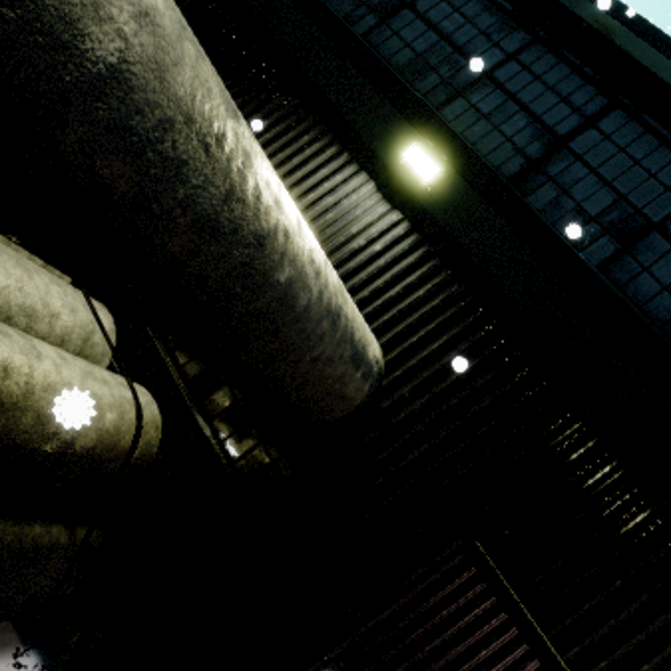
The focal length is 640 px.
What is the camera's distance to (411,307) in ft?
19.6

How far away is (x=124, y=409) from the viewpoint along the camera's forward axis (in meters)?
5.41

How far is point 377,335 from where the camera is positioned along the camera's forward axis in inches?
236

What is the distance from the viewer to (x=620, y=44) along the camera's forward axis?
613 cm

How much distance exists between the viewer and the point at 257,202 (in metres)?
2.75

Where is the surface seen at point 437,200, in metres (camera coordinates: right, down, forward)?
(1.01, -1.39, 6.24)

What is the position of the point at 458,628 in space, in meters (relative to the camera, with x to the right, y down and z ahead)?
(1.29, 2.98, 6.97)

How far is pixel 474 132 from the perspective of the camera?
6.53m

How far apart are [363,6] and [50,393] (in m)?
5.76

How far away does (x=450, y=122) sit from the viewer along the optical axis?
21.8ft

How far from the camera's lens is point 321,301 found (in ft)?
12.5

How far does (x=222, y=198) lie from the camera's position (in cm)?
248

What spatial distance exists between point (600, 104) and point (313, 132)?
2997 millimetres

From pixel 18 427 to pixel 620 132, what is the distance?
5.88 m

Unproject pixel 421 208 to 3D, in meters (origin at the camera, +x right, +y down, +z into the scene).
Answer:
(0.86, -1.32, 6.26)
